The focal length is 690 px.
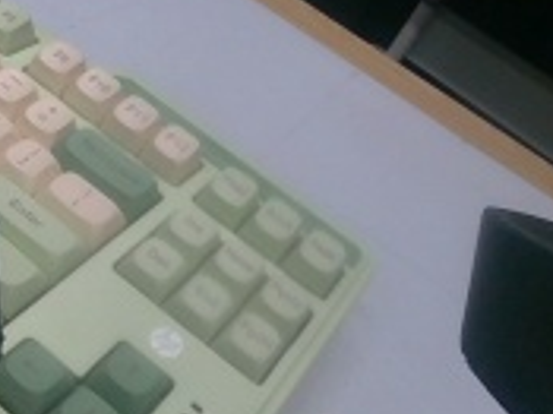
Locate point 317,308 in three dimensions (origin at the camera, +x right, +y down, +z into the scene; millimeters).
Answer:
(13, 34, 235)

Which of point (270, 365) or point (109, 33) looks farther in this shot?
point (109, 33)

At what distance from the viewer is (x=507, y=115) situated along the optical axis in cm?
167.1

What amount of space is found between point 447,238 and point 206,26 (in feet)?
0.593

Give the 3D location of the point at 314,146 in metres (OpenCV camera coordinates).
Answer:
(0.018, -0.031, 0.366)

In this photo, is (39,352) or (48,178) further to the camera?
(48,178)

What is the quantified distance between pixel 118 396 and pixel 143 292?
0.040 m

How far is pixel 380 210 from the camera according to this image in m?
0.353

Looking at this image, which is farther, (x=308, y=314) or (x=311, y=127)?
(x=311, y=127)

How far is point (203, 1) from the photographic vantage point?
1.406ft

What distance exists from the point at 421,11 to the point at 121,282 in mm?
1562

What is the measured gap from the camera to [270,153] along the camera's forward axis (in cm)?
34.4

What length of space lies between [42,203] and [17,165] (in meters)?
0.015

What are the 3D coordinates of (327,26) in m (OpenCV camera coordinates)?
(0.035, -0.133, 0.522)

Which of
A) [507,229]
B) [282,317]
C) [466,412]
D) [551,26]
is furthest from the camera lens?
[551,26]

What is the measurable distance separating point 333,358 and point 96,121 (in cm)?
12.6

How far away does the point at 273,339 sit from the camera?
0.690 feet

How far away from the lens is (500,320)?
9.7 cm

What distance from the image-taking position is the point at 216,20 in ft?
1.370

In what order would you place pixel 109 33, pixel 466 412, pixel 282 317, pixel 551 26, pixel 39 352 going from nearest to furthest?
pixel 39 352
pixel 282 317
pixel 466 412
pixel 109 33
pixel 551 26

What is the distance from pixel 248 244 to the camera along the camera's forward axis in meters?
0.241

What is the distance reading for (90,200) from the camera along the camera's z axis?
21.6 centimetres

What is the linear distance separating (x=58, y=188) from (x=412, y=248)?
187mm
